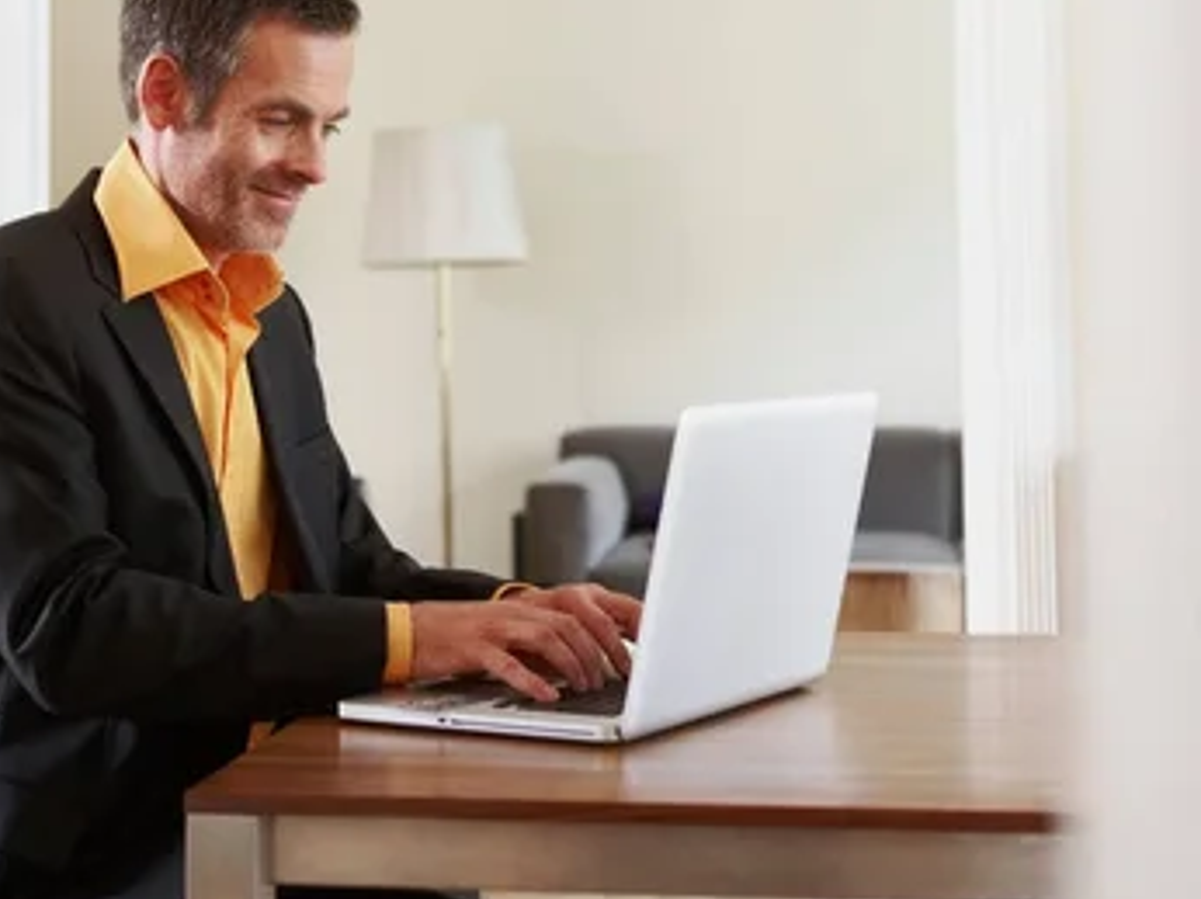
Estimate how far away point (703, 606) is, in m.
1.846
